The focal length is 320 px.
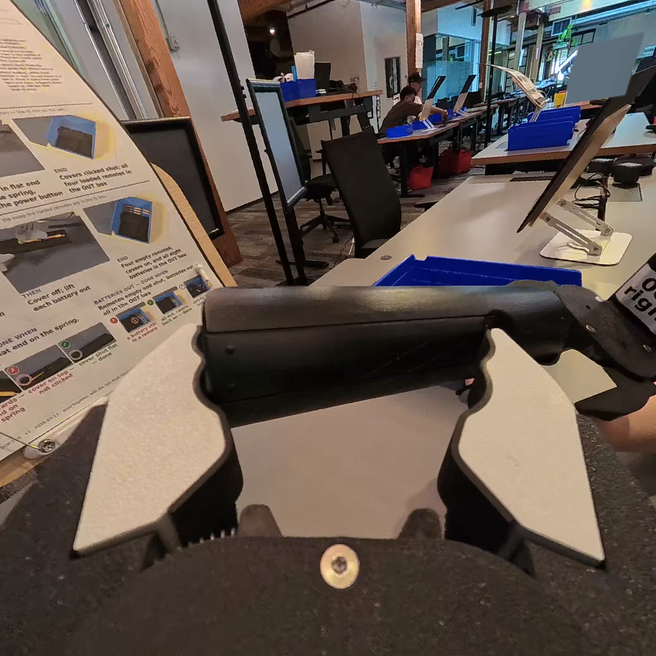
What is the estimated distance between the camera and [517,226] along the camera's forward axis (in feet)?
3.389

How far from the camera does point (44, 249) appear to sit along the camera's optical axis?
1.083 ft

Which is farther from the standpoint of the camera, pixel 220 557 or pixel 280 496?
pixel 280 496

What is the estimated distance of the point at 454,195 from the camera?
1487 mm

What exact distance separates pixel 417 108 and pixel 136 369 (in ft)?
17.023

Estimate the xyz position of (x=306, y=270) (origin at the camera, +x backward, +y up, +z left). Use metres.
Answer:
(-2.875, 0.507, 0.182)

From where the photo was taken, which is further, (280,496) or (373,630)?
(280,496)

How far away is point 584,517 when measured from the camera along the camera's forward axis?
5.7 cm

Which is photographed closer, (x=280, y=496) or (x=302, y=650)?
(x=302, y=650)

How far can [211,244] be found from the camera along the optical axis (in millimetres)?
451

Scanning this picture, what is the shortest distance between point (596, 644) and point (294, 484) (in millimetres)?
370

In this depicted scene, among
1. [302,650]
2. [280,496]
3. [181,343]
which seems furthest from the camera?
[280,496]

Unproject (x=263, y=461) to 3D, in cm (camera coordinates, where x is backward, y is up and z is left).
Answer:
(-41.1, -17.0, 8.1)

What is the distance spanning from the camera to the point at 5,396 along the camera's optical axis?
0.974ft

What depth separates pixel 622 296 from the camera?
0.208 meters

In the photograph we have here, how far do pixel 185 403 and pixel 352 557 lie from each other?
56 mm

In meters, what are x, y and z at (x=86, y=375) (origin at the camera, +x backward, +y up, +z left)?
(-0.336, -0.049, 0.242)

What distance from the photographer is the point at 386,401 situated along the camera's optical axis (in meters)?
0.461

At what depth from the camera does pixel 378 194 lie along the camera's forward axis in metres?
1.540

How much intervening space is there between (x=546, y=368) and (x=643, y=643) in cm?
13.6

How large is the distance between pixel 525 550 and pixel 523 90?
2.353m

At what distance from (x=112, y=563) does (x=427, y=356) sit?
10.5 cm

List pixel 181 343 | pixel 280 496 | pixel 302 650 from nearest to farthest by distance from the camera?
pixel 302 650, pixel 181 343, pixel 280 496
